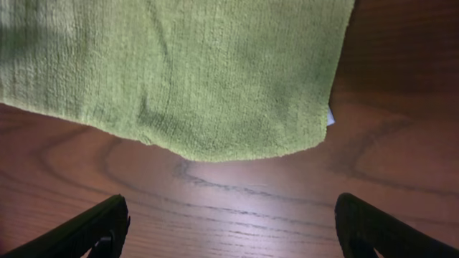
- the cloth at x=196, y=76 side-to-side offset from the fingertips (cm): 2.7 to the left
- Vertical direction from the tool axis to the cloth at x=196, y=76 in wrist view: up
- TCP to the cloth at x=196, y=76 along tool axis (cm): 13.1
